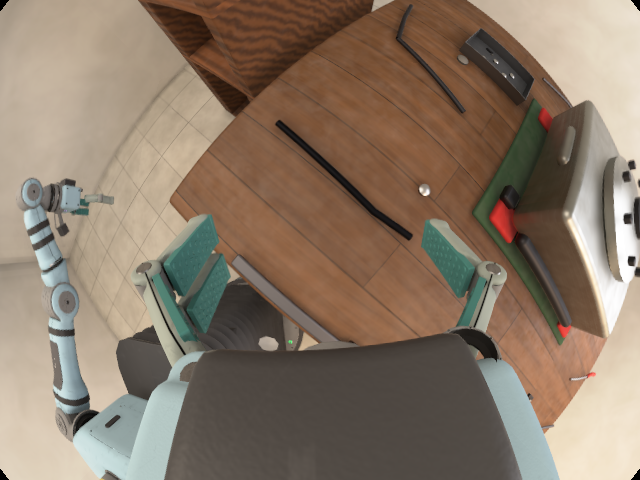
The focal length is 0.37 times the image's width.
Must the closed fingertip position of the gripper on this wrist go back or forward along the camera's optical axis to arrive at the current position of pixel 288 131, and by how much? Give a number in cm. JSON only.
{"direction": "forward", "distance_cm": 35.7}

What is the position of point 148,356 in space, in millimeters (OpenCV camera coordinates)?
(-376, 256, 380)

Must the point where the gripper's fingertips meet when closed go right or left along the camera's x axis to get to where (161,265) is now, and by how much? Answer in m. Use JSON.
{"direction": "left", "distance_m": 0.069}

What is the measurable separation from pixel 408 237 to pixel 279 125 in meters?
0.382

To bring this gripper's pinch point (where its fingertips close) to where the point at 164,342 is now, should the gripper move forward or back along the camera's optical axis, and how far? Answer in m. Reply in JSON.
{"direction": "back", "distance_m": 0.079}

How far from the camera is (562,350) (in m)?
0.498

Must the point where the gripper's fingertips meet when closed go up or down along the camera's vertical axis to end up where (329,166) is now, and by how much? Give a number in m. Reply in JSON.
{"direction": "up", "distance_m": 0.157}

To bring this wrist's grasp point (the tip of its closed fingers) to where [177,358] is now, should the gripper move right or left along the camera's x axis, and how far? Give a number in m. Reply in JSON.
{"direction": "left", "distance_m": 0.039}

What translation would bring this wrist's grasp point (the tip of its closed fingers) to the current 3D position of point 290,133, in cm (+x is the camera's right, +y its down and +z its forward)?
(-6.7, -23.8, 35.7)

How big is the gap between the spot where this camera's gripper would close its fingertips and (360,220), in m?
0.387

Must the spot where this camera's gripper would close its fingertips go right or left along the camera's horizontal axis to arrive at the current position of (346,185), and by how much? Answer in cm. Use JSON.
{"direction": "right", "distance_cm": 5.5}

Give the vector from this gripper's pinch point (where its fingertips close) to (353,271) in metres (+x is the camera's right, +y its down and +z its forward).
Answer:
(0.072, 0.069, 0.377)

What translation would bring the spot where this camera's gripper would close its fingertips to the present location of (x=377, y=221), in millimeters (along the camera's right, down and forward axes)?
(124, -41, 374)

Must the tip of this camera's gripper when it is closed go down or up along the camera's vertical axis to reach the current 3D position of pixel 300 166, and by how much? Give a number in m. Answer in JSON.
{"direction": "up", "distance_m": 0.163}

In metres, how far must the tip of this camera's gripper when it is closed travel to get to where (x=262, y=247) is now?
0.401

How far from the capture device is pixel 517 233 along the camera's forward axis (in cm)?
48.4

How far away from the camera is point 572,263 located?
1.034 feet

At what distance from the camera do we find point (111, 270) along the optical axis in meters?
1.345
